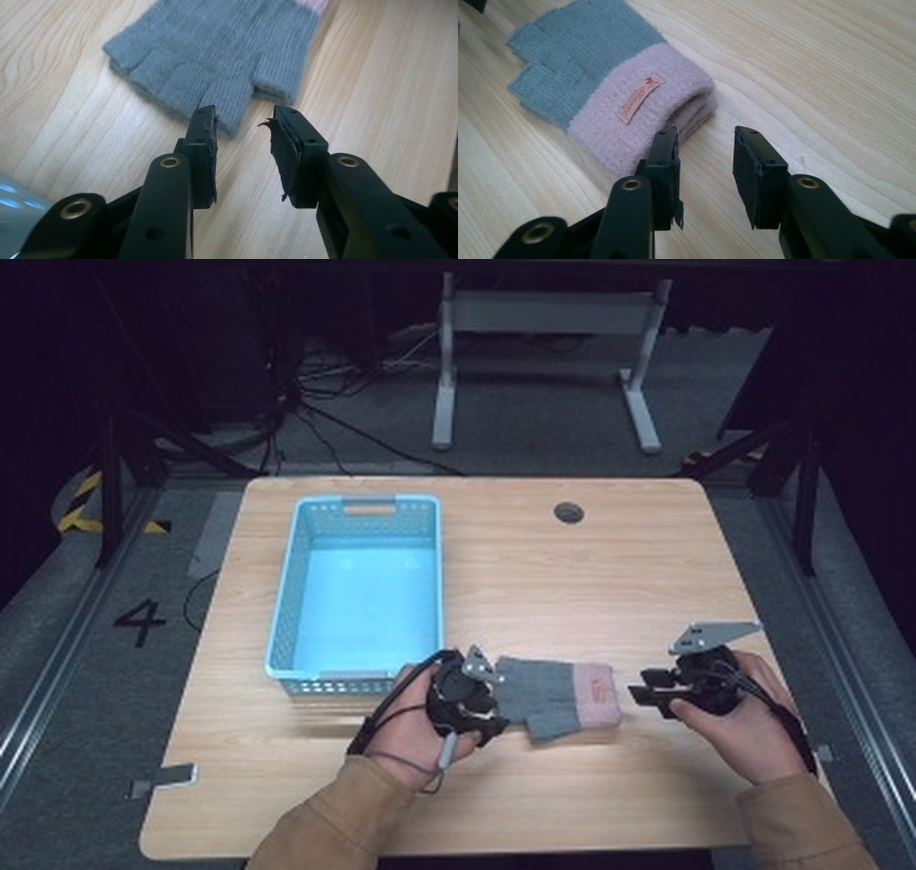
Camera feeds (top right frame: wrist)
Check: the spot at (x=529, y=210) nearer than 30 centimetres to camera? yes
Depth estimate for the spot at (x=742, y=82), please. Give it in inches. roughly 6.9 inches
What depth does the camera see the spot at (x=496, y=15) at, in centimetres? roughly 21.3 centimetres
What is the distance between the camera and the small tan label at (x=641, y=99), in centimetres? roughly 12.8 centimetres
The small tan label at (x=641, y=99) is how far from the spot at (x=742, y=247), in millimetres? roughly 104 millimetres
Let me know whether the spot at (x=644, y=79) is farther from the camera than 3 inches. yes
